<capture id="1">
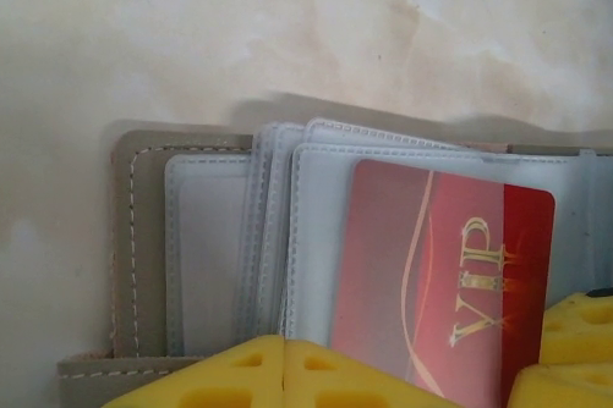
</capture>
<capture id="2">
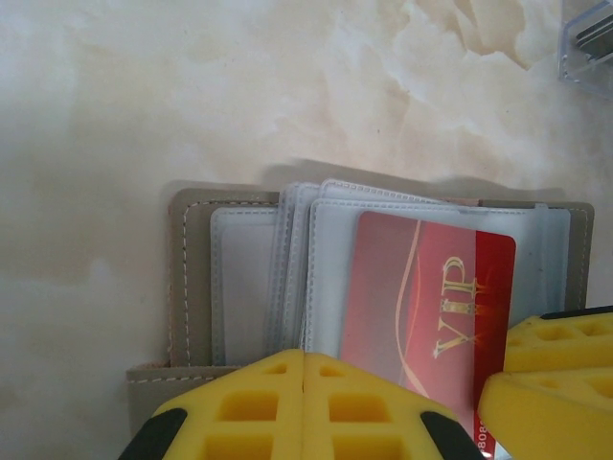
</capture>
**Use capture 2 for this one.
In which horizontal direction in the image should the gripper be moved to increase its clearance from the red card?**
left

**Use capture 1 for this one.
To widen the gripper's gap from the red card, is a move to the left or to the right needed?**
left

